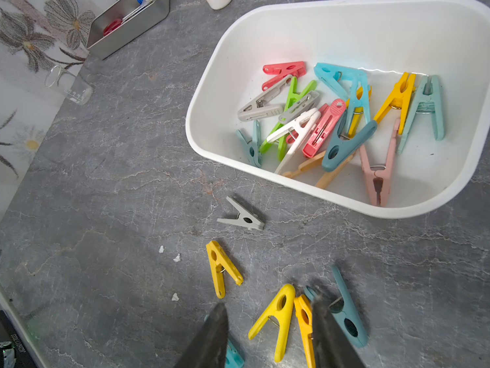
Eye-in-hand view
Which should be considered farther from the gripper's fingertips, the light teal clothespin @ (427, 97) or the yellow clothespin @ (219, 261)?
light teal clothespin

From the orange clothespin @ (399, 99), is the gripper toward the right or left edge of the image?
left

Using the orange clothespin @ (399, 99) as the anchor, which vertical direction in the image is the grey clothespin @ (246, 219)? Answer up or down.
down

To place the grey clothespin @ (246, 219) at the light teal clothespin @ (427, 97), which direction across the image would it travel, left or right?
right

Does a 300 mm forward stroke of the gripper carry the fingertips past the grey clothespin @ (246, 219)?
Yes.

